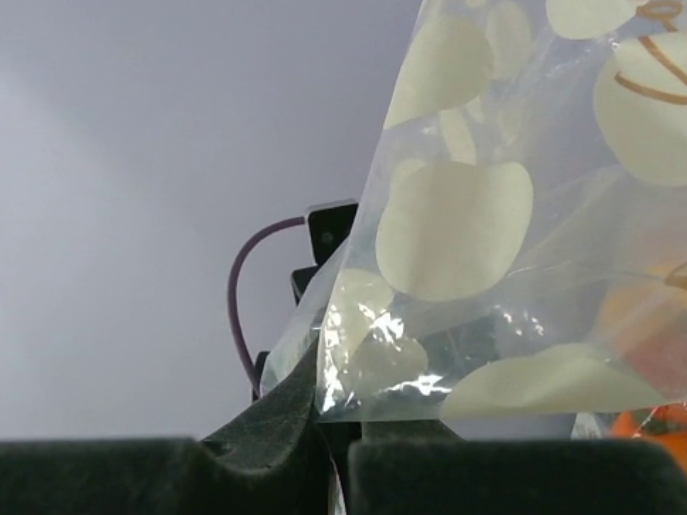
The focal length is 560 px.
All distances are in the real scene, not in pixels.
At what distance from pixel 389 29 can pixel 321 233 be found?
0.426 meters

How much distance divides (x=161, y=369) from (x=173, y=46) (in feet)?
1.388

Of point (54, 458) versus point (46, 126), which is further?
point (46, 126)

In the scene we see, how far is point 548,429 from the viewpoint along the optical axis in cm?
79.8

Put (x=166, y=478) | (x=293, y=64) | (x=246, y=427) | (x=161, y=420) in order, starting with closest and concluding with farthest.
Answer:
(x=166, y=478) → (x=246, y=427) → (x=293, y=64) → (x=161, y=420)

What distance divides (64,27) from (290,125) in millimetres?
304

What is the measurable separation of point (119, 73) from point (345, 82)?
285mm

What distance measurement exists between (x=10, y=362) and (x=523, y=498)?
0.885 meters

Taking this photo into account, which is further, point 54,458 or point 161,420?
point 161,420

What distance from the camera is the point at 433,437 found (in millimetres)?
76

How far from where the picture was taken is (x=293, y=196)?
0.739 m

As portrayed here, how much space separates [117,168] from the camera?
2.414 feet

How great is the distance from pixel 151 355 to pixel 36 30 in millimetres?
438

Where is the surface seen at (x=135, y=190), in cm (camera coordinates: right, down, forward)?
(-27.0, -8.6, 73.9)

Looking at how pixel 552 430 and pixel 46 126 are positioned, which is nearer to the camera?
pixel 46 126

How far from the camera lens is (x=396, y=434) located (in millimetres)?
77

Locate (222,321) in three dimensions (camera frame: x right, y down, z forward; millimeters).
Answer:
(-162, 86, 757)

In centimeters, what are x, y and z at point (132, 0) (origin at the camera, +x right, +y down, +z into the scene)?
(-26.1, -31.9, 70.7)

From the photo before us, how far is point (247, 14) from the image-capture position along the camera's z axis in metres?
0.708

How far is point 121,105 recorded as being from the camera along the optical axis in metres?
0.725

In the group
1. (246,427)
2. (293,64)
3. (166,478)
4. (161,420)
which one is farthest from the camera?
(161,420)

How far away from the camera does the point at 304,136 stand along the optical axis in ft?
2.392

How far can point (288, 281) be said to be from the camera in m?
0.762
